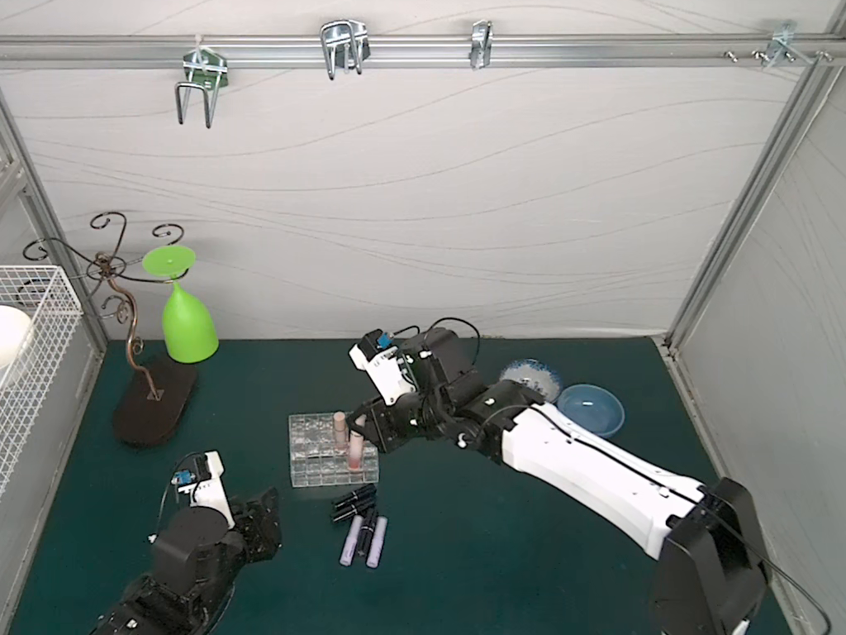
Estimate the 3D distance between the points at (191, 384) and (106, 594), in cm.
58.5
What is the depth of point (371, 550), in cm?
92.9
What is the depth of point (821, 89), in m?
0.87
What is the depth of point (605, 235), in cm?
108.9
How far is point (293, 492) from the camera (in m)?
1.03
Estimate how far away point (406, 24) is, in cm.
82.8
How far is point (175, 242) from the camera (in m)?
0.92
